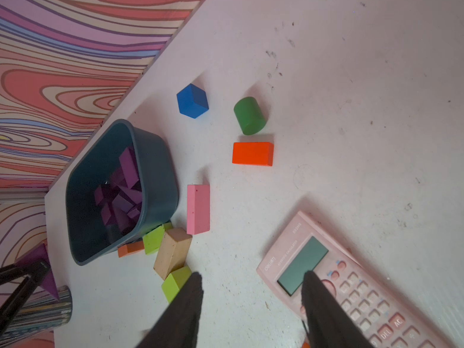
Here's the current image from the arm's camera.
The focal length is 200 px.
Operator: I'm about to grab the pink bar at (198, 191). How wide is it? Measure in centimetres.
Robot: Close to 3.0 cm.
